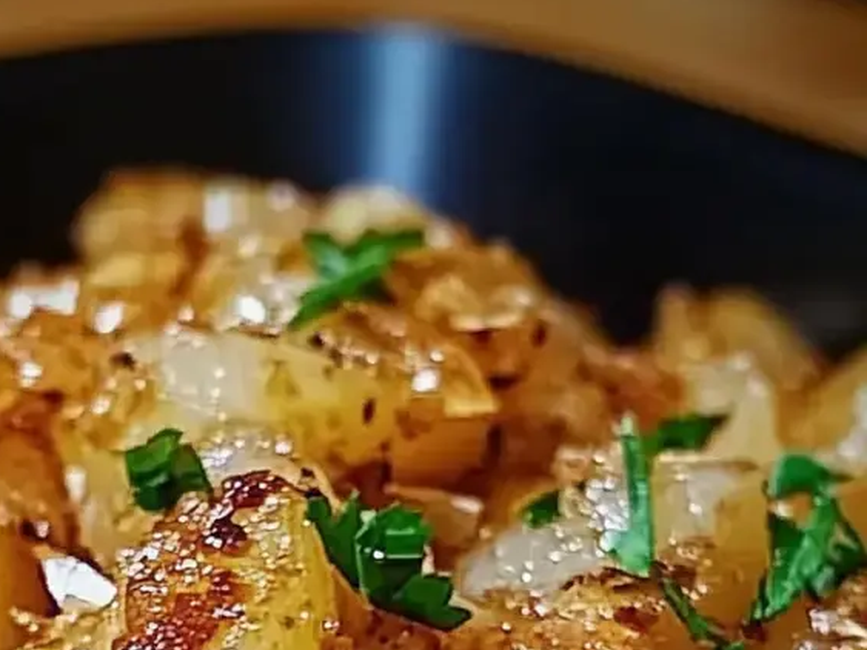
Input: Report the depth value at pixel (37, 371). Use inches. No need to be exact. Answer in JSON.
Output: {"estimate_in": 15}
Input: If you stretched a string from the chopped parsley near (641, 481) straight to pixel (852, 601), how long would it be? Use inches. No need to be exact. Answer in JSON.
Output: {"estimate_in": 1}
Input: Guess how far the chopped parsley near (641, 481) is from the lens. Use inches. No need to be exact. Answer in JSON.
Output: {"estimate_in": 14}
